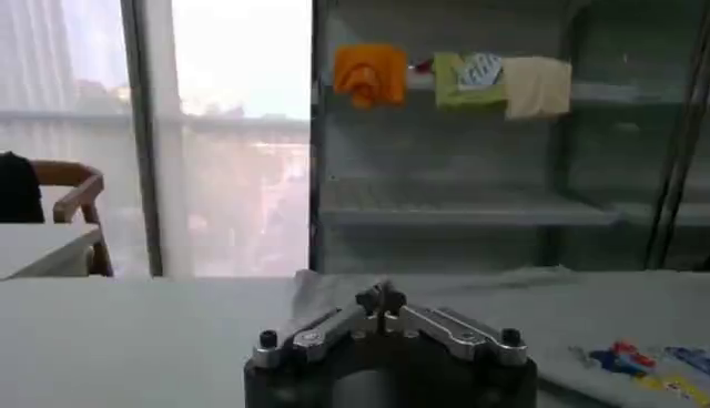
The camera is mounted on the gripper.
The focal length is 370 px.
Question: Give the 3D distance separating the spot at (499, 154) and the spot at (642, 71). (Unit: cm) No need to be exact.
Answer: 49 centimetres

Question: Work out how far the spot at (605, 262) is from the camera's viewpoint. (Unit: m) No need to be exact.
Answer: 1.17 metres

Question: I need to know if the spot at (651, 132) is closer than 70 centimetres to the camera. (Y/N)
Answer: N

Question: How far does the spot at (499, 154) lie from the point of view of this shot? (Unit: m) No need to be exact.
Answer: 1.40 metres

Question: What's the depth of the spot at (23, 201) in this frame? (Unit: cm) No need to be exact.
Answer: 128 centimetres

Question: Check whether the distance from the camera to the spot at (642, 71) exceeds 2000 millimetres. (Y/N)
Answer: N

